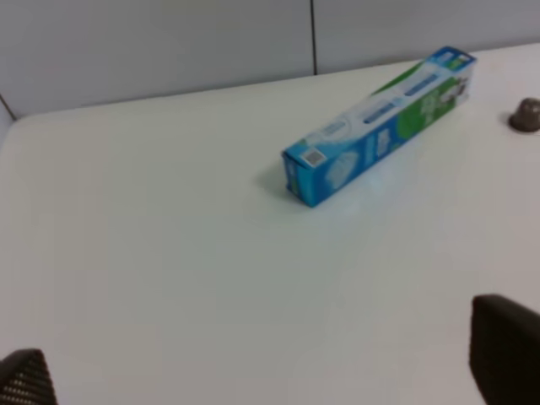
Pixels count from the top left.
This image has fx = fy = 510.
Would the blue-green toothpaste box go between two walls 27mm apart? Reply YES or NO. -> NO
From the tiny grey cap located at (527, 115), how far is the blue-green toothpaste box located at (380, 122) in millimeters? Answer in a sentence. -> Going straight from the tiny grey cap to the blue-green toothpaste box covers 169mm.
What's the end-to-end length of the blue-green toothpaste box in millimeters? Answer in a sentence. -> From one end to the other, the blue-green toothpaste box is roughly 247mm.
